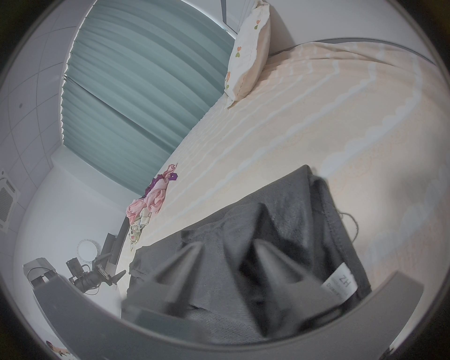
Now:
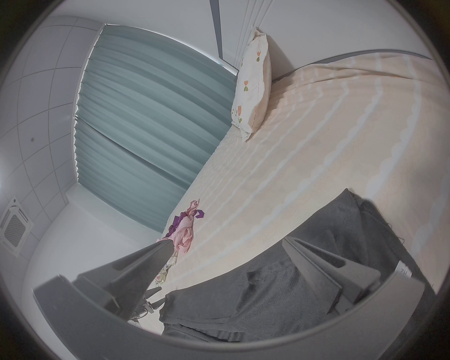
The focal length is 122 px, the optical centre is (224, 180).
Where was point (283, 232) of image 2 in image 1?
[229, 197]
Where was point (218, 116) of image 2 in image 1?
[213, 82]
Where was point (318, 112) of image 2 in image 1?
[301, 86]
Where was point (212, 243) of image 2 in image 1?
[176, 204]
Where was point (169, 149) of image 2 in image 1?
[157, 111]
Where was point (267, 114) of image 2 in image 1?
[256, 84]
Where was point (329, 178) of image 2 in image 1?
[286, 149]
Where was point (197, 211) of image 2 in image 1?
[172, 174]
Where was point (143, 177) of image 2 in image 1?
[128, 138]
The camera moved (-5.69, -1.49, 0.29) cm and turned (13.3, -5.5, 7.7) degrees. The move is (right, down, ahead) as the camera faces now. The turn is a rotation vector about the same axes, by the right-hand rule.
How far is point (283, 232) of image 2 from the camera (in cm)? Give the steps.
Same point in image 1: (229, 197)
Lens distortion: too large to triangulate
Depth ≈ 15.6 cm
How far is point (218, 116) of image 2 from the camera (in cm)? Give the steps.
Same point in image 1: (213, 82)
Lens distortion: too large to triangulate
Depth ≈ 132.6 cm
